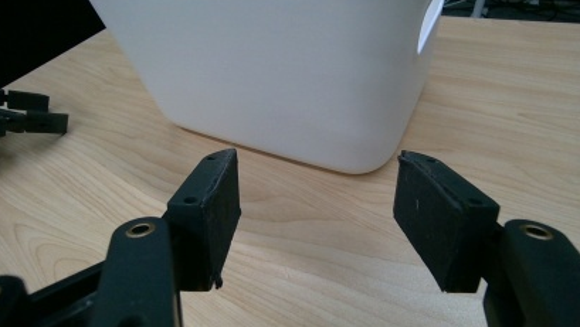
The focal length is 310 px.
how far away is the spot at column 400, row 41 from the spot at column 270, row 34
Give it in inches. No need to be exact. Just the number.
3

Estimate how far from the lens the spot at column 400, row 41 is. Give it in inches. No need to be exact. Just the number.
6

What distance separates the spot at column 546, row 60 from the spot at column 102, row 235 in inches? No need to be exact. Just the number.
17

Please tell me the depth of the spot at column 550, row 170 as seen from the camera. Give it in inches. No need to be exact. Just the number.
9

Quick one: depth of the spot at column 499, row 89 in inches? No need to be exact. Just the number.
11

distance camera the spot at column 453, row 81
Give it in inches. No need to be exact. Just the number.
12

